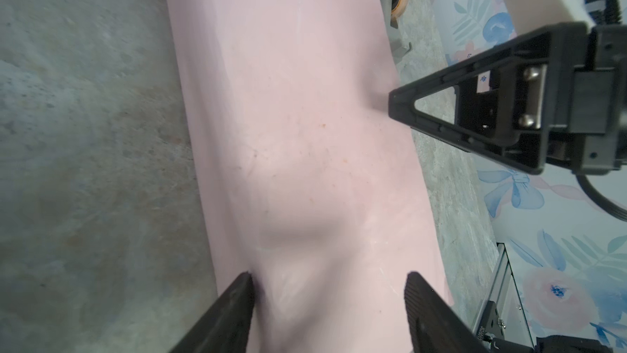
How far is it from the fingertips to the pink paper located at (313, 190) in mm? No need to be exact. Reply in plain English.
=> Straight-line range from the fingertips to the pink paper: 38 millimetres.
